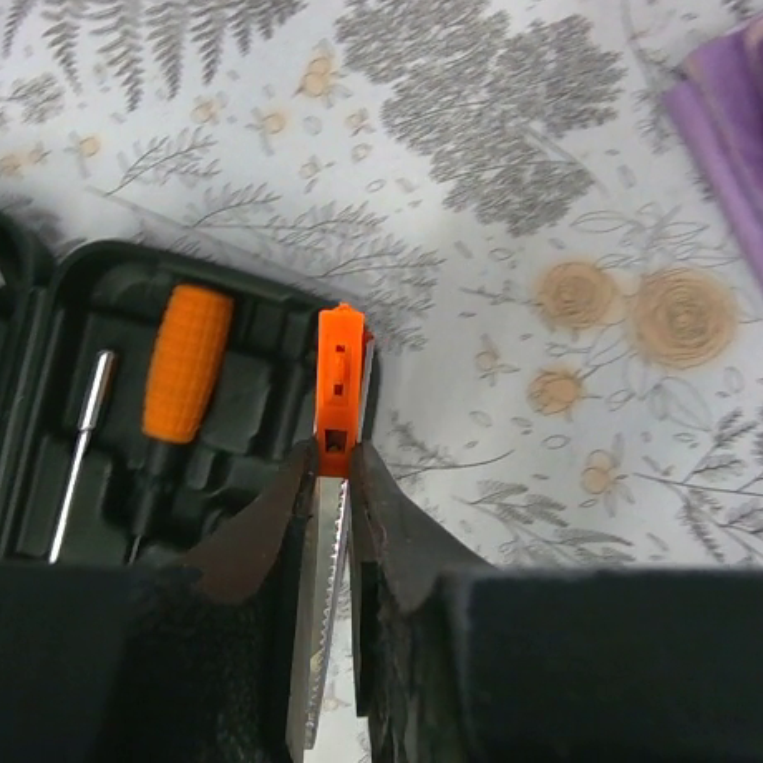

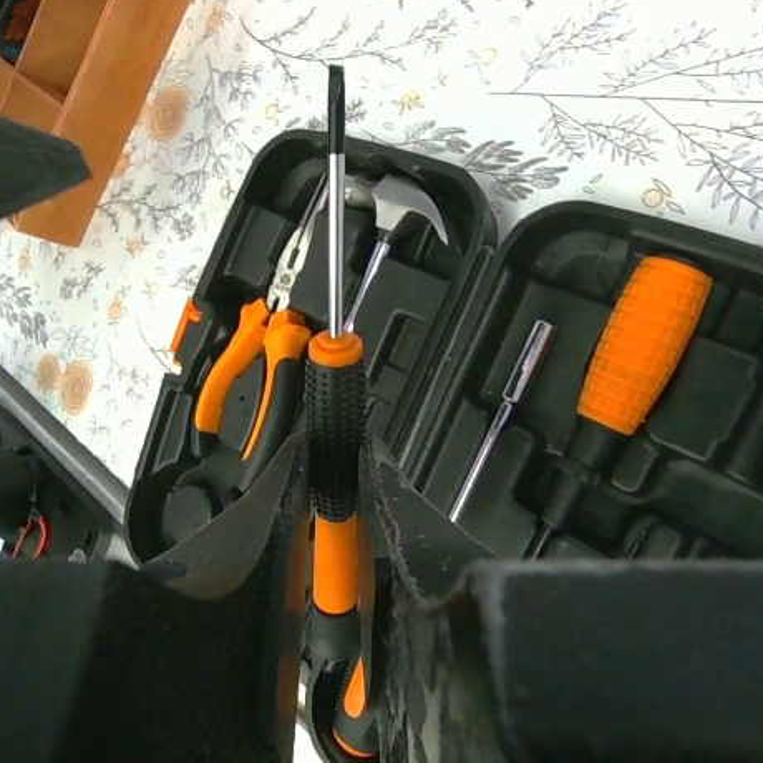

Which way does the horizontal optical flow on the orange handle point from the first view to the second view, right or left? right
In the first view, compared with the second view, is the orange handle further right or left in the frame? left
